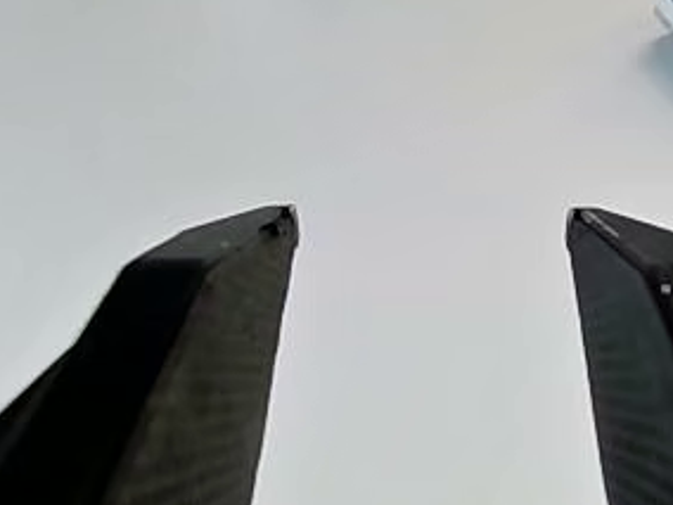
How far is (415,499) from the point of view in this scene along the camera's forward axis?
169mm

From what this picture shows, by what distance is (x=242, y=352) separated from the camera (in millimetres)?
83

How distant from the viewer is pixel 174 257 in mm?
81

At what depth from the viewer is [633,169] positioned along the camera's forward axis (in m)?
0.205

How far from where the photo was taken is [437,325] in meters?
0.198

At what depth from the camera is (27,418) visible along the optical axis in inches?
2.55

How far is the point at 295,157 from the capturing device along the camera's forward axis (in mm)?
281

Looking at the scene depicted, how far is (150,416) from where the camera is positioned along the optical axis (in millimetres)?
63
